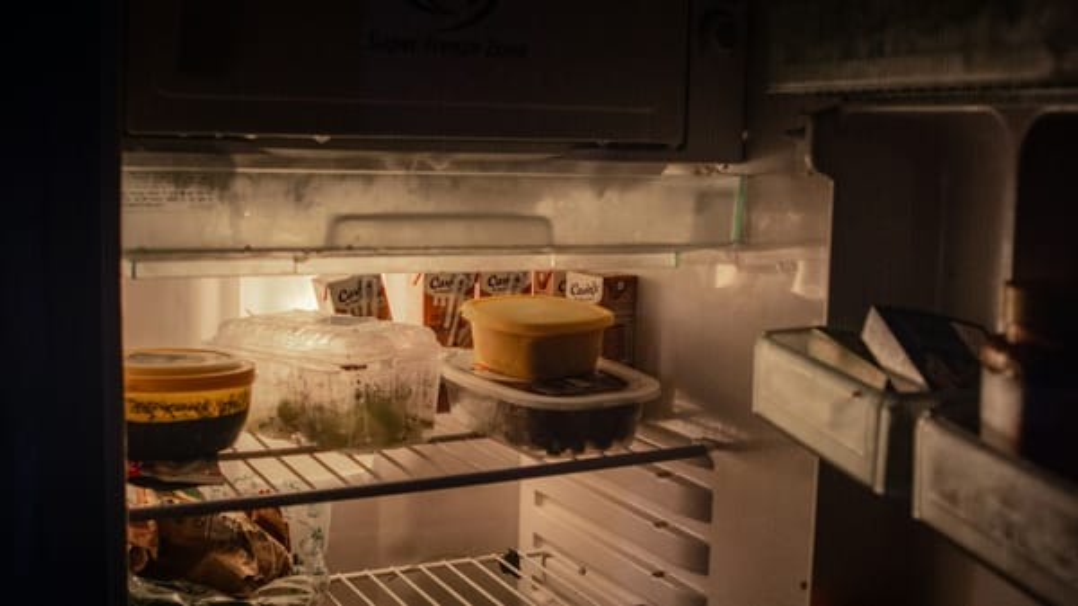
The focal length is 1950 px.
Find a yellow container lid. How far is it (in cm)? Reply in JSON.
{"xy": [536, 315], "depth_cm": 156.3}
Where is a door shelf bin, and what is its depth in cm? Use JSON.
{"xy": [839, 412], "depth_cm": 118.2}
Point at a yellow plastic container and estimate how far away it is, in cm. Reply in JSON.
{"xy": [536, 335], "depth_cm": 154.3}
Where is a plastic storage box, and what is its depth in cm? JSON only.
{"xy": [336, 376], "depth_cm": 149.3}
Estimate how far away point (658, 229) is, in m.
1.507
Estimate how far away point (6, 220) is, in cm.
118.2
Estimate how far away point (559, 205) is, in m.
1.469
